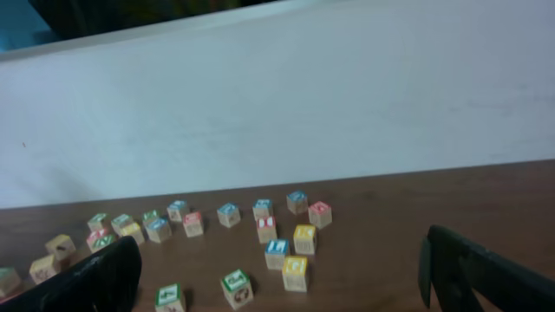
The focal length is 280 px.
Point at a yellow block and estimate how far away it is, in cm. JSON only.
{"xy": [296, 263], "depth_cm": 37.2}
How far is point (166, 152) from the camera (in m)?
0.645
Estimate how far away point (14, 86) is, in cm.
61.8
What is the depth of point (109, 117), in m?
0.624
